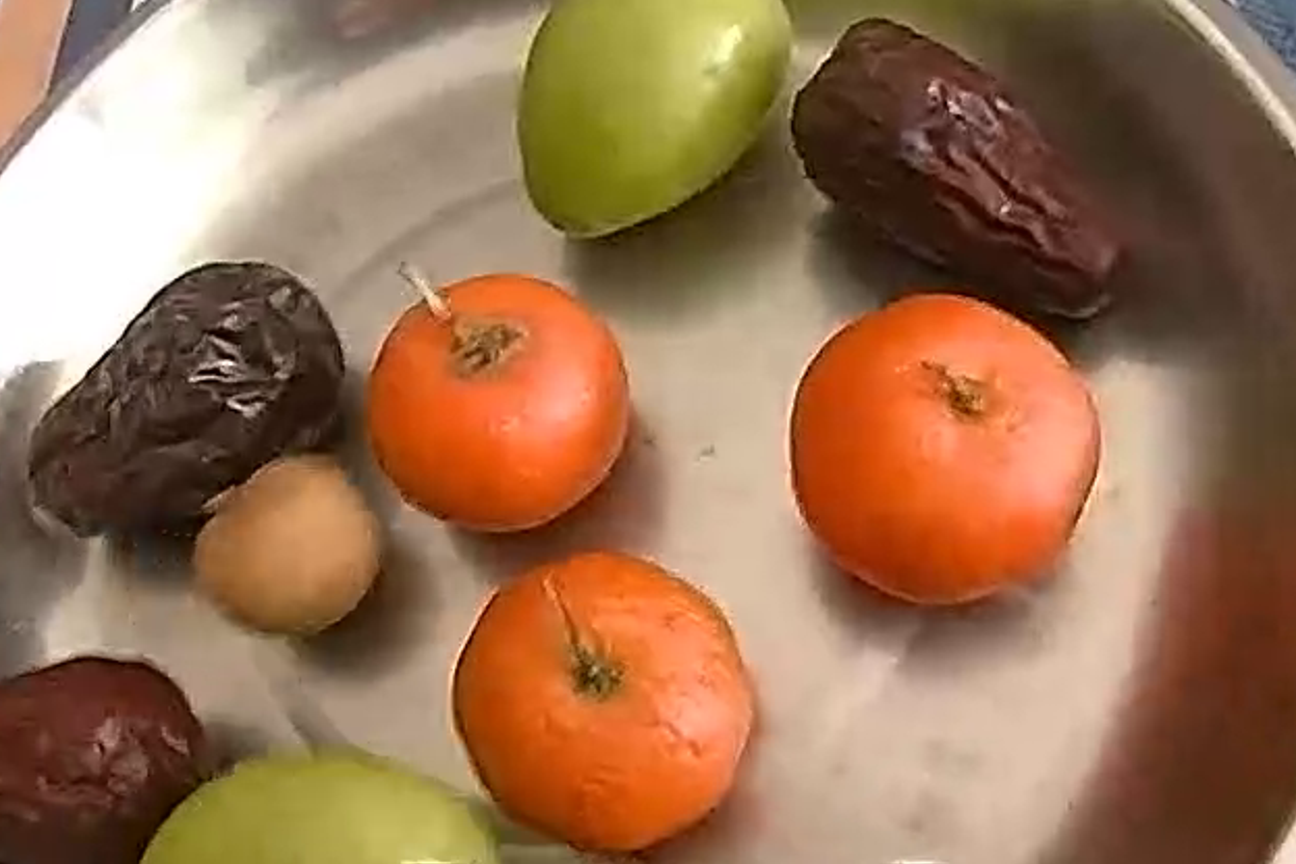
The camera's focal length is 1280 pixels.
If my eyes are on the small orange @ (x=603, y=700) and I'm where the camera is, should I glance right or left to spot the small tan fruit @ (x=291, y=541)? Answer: Left
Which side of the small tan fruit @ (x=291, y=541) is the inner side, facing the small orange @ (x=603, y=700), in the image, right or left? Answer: Right
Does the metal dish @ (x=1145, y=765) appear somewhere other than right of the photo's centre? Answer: No
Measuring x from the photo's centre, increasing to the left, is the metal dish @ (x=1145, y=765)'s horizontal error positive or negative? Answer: Negative
